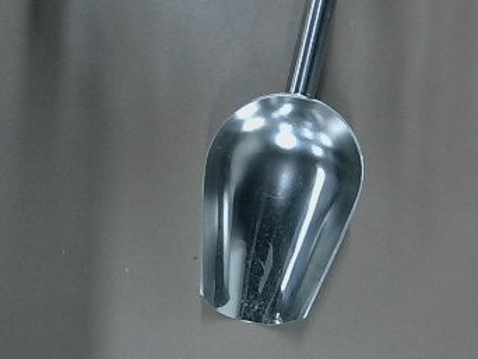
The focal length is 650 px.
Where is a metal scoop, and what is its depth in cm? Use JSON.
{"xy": [283, 172], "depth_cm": 40.8}
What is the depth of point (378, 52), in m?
0.442
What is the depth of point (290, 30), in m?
0.440
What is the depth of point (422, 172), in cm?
44.1
